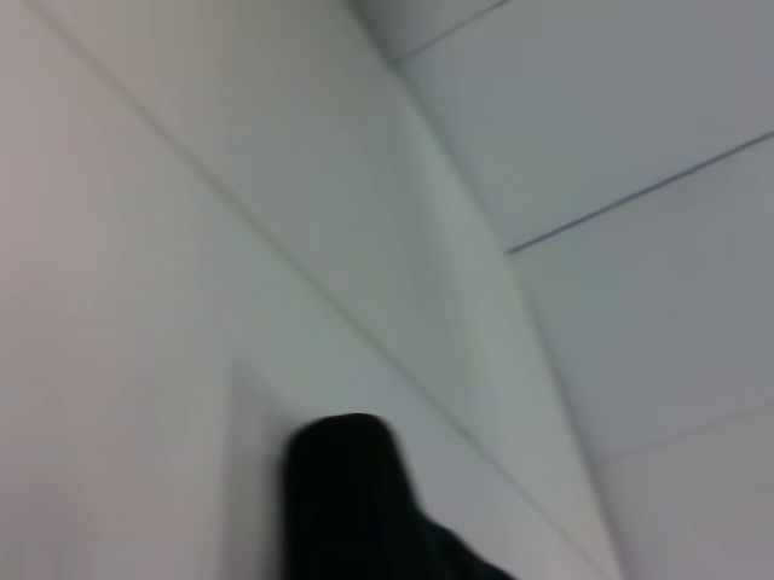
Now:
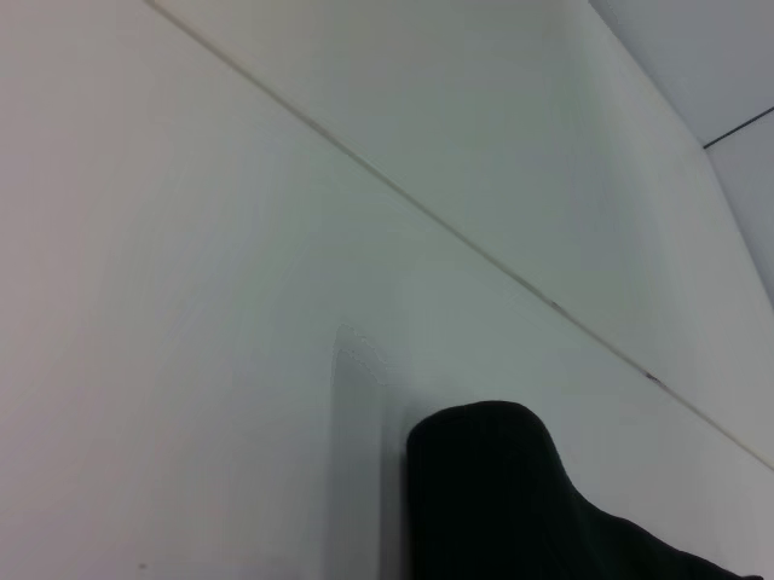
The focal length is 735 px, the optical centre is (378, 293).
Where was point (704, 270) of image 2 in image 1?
[506, 354]
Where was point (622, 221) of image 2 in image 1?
[445, 303]
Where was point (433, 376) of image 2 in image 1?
[303, 402]
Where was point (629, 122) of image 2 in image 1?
[453, 222]
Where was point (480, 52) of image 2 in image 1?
[343, 143]
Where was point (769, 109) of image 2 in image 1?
[562, 227]
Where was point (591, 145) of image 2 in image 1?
[425, 236]
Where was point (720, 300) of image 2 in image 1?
[516, 381]
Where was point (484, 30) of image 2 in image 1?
[346, 126]
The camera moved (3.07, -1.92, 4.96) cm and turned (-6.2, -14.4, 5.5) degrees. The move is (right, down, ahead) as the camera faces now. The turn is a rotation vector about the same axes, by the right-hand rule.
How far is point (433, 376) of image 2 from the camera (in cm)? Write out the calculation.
Same point in image 1: (303, 402)
Lens distortion: small
With the camera's turn undone = (303, 402) rotated by (6.2, 14.4, -5.5) degrees = (496, 320)
Parallax in x = 496 - 433 = 63 px
Pixels from centre = 496 - 378 = 118 px
Depth = (focal length * move right - pixels from centre * move ahead) / parallax = (735 * 3.07 - 118 * 4.96) / 63 = (2256.45 - 585.28) / 63 = 1671.17 / 63 = 26.5 cm
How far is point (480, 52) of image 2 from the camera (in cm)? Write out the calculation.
Same point in image 1: (343, 143)
Lens distortion: small
With the camera's turn undone = (343, 143) rotated by (6.2, 14.4, -5.5) degrees = (512, 49)
Parallax in x = 512 - 480 = 32 px
Pixels from centre = 512 - 378 = 134 px
Depth = (focal length * move right - pixels from centre * move ahead) / parallax = (735 * 3.07 - 134 * 4.96) / 32 = (2256.45 - 664.64) / 32 = 1591.81 / 32 = 49.7 cm
